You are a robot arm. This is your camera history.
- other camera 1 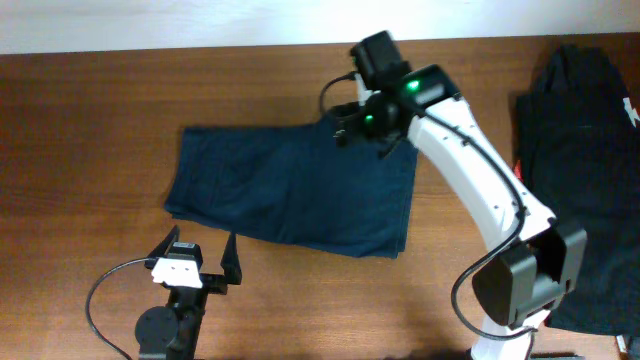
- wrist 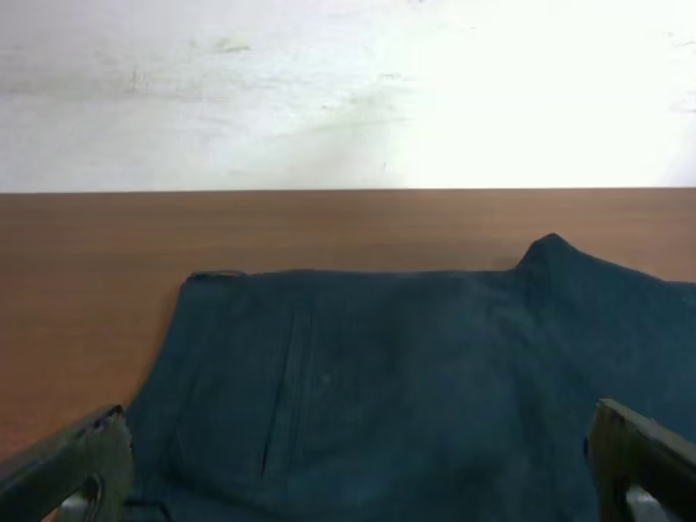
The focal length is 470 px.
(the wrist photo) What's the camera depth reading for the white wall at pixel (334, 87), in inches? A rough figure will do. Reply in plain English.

The depth is 22 in.

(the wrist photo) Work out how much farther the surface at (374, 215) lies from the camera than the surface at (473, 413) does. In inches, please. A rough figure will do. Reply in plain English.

The gap is 10 in.

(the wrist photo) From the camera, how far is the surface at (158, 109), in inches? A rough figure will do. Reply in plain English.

The depth is 22 in.

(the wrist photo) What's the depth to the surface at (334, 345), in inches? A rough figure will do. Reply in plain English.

Maybe 15 in.

